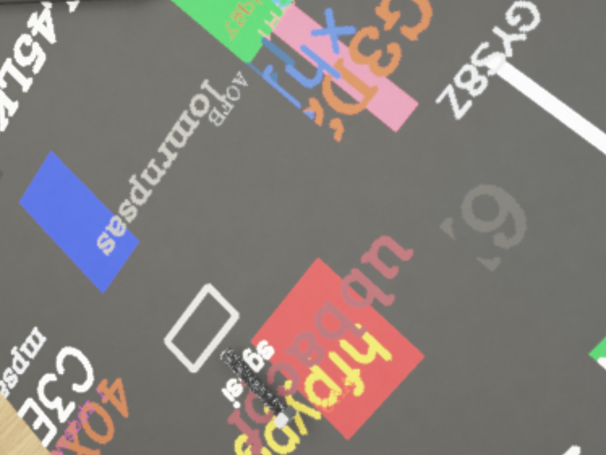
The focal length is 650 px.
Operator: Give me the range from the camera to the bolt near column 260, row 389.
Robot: about 0.254 meters
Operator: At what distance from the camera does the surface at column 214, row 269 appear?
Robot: about 0.268 meters
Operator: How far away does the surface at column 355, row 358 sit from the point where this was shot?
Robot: about 0.246 meters
